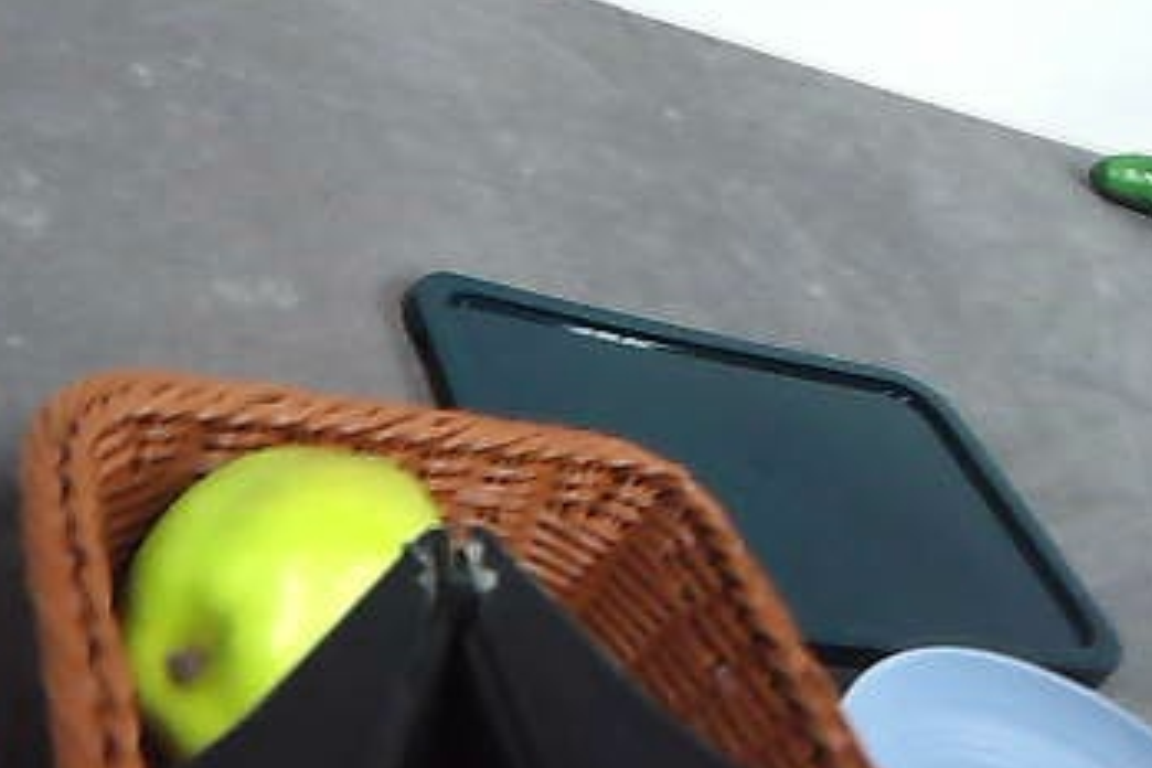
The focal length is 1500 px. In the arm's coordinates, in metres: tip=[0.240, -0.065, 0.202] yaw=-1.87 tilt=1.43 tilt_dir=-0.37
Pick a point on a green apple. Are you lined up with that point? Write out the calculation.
Green apple: at (273, 541)
Where the gripper would land, going straight down: below the image
Offset right in the image ≈ 0.012 m
Offset up in the image ≈ 0.134 m
Image right, in the arm's axes = (cos(yaw), sin(yaw)) = (cos(-1.87), sin(-1.87)) = (-0.295, -0.956)
Image up, in the arm's axes = (-sin(yaw), cos(yaw)) = (0.956, -0.295)
Move = offset right × image right + offset up × image up = 0.012 × (-0.295, -0.956) + 0.134 × (0.956, -0.295) = (0.125, -0.051) m
New position = tip + move = (0.240, -0.065) + (0.125, -0.051) = (0.365, -0.116) m
Distance to move = √(0.125² + (-0.051)²) = 0.135 m
Lined up (within 0.02 m)? 0.135 ≥ 0.02, so no
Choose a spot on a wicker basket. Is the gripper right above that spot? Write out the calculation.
Wicker basket: at (610, 521)
Where the gripper would land, going straight down: below the image
Offset right in the image ≈ 0.113 m
Offset up in the image ≈ 0.226 m
Image right, in the arm's axes = (cos(yaw), sin(yaw)) = (cos(-1.87), sin(-1.87)) = (-0.295, -0.956)
Image up, in the arm's axes = (-sin(yaw), cos(yaw)) = (0.956, -0.295)
Move = offset right × image right + offset up × image up = 0.113 × (-0.295, -0.956) + 0.226 × (0.956, -0.295) = (0.183, -0.175) m
New position = tip + move = (0.240, -0.065) + (0.183, -0.175) = (0.423, -0.240) m
Distance to move = √(0.183² + (-0.175)²) = 0.253 m
Lined up (within 0.02 m)? 0.253 ≥ 0.02, so no
